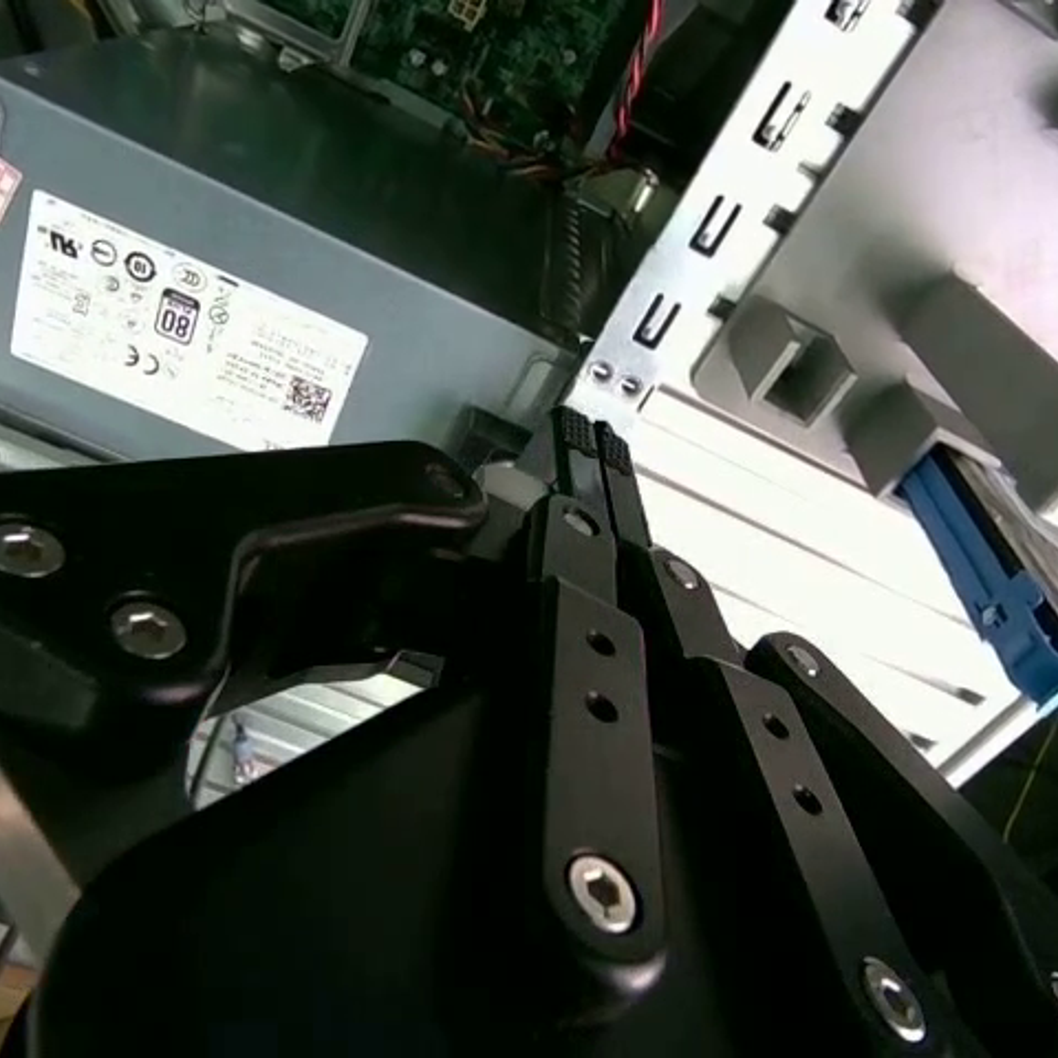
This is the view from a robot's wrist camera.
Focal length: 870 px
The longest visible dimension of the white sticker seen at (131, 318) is 7.7 cm.
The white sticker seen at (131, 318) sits 20.2 cm from the camera.
